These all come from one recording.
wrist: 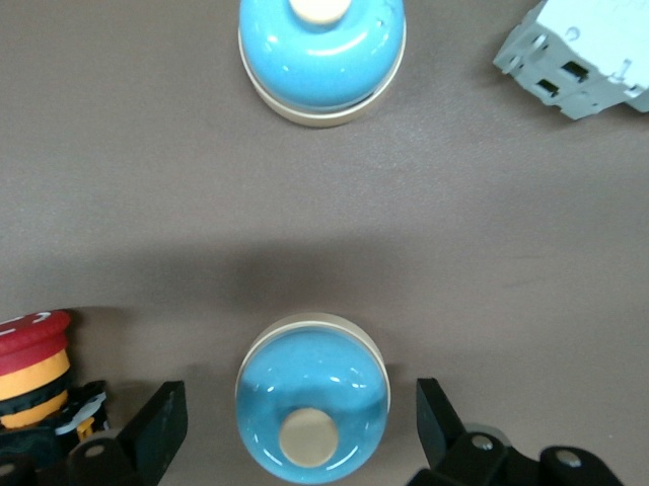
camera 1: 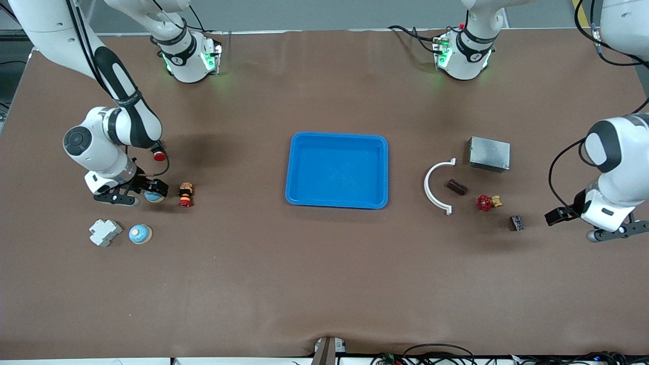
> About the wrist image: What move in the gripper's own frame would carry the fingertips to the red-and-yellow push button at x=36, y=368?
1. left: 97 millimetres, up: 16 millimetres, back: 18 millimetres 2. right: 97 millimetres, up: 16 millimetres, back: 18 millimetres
1.
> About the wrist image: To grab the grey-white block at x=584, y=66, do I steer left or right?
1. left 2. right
2.
